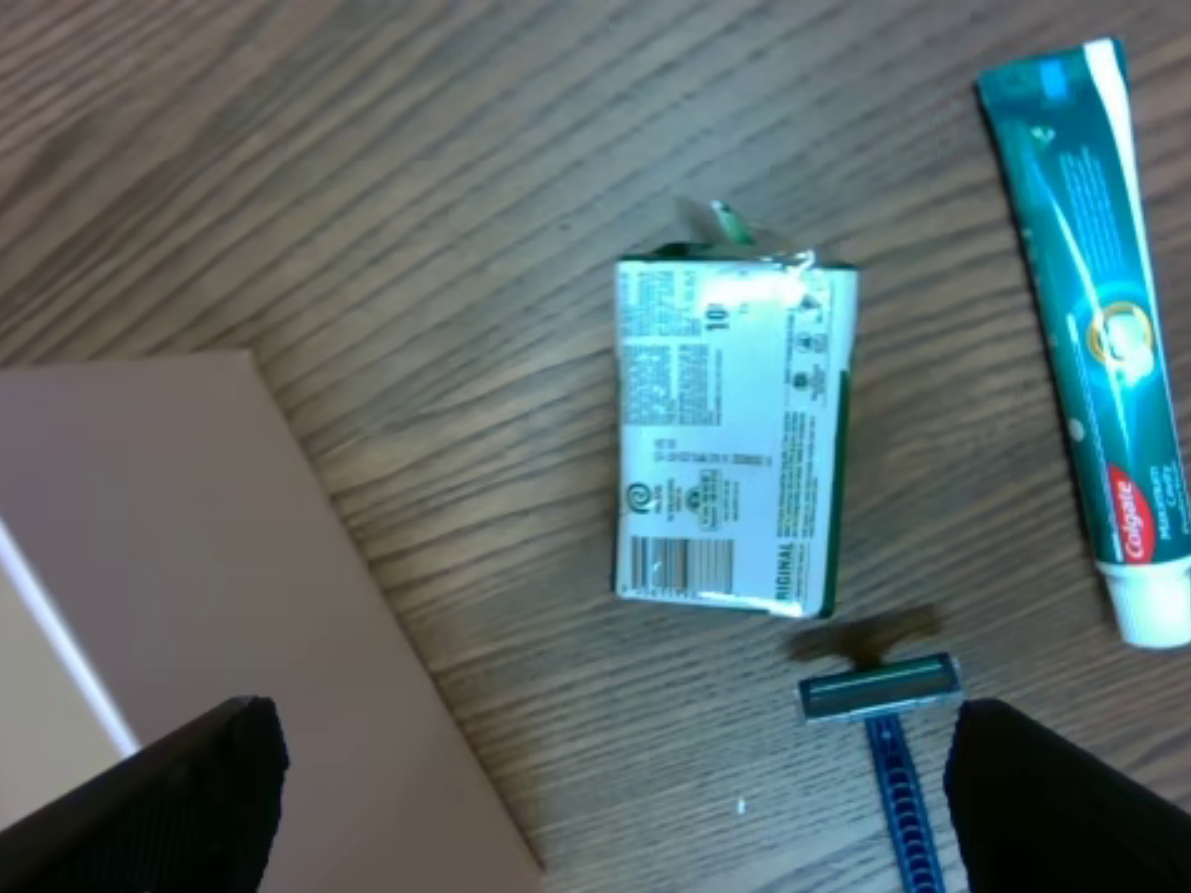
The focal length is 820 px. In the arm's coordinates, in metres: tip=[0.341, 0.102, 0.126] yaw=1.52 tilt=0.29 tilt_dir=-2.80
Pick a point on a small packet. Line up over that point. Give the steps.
Small packet: at (735, 309)
Spot straight below the gripper: (653, 517)
Error right in the image: about 0.018 m
Error up in the image: about 0.052 m
Image right, in the arm's axes = (cos(yaw), sin(yaw)) = (cos(1.52), sin(1.52)) = (0.051, 0.999)
Image up, in the arm's axes = (-sin(yaw), cos(yaw)) = (-0.999, 0.051)
Move = error right * image right + error up * image up = 0.018 * (0.051, 0.999) + 0.052 * (-0.999, 0.051) = (-0.051, 0.021) m
Goal = tip + move = (0.341, 0.102) + (-0.051, 0.021) = (0.290, 0.123) m
Distance to move = sqrt((-0.051)^2 + 0.021^2) = 0.055 m
Lined up before moving (within 0.02 m)? 0.055 >= 0.02, so no
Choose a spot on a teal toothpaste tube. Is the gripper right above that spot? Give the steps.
Teal toothpaste tube: at (1056, 111)
Spot straight below the gripper: (653, 517)
Error right in the image: about 0.094 m
Error up in the image: about 0.099 m
Image right, in the arm's axes = (cos(yaw), sin(yaw)) = (cos(1.52), sin(1.52)) = (0.051, 0.999)
Image up, in the arm's axes = (-sin(yaw), cos(yaw)) = (-0.999, 0.051)
Move = error right * image right + error up * image up = 0.094 * (0.051, 0.999) + 0.099 * (-0.999, 0.051) = (-0.094, 0.099) m
Goal = tip + move = (0.341, 0.102) + (-0.094, 0.099) = (0.247, 0.201) m
Distance to move = sqrt((-0.094)^2 + 0.099^2) = 0.137 m
Lined up (within 0.02 m)? 0.137 >= 0.02, so no
